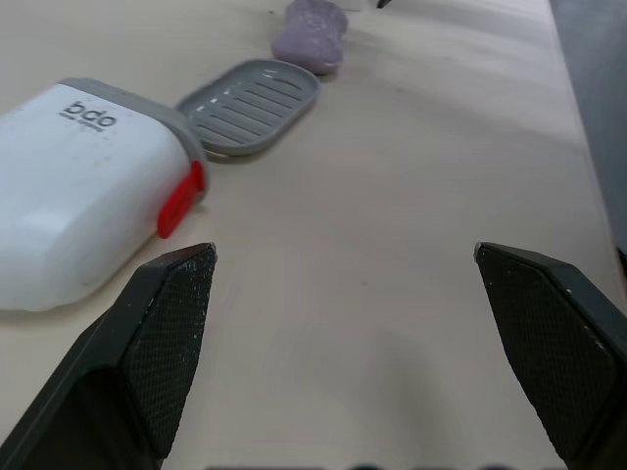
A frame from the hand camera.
depth to the case at (83, 187) - 0.11 meters
distance from pixel (185, 111) to the case at (83, 187) - 0.10 meters
pixel (178, 142) depth - 0.13 meters
pixel (170, 305) depth estimate - 0.07 meters
less depth (pixel (49, 252) vs pixel (94, 97)) - Pixel (49, 252)
pixel (31, 210) depth (from camera) - 0.10 meters
camera-to-pixel (336, 85) distance - 0.26 meters
